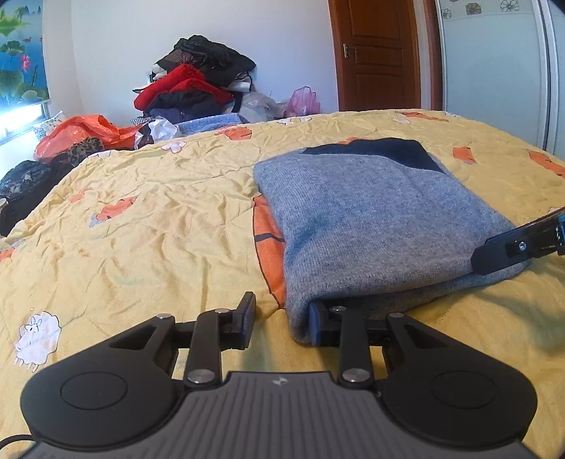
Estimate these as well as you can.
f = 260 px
Is the orange plastic bag at x=81, y=136 nearer to the point the photo was taken from than the folded grey knit garment at x=371, y=219? True or false? false
Say the depth of the point at x=435, y=137. 0.472 m
quick check: the wooden door at x=374, y=53 or the yellow bedspread at x=141, y=226 closer to cam? the yellow bedspread
is the camera less than 0.3 m away from the point at x=273, y=243
True or false? true
Tell which is farther away: the point at x=229, y=24 or the point at x=212, y=323. the point at x=229, y=24
Q: distance between the orange plastic bag at x=81, y=136 and the folded grey knit garment at x=371, y=219? 1.024 m
Work out how far the point at x=65, y=332 is from the camera's viewpoint. 0.147 m
